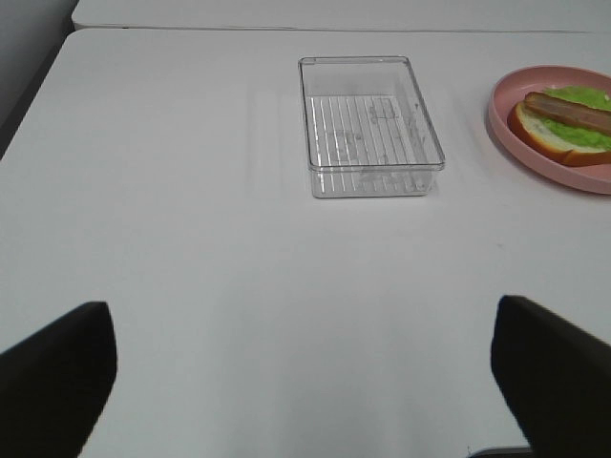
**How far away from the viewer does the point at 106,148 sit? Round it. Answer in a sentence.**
It's 52 centimeters away.

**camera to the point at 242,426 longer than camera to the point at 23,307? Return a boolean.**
False

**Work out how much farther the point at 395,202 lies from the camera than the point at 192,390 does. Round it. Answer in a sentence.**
Depth difference is 13 centimeters.

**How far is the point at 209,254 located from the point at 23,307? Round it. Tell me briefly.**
About 16 centimeters, straight-line.

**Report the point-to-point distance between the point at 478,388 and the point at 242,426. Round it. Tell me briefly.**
Looks like 18 centimeters.

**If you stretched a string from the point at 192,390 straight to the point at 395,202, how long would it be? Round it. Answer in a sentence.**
I'd say 26 centimeters.

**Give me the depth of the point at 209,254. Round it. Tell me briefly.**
43 centimeters from the camera.

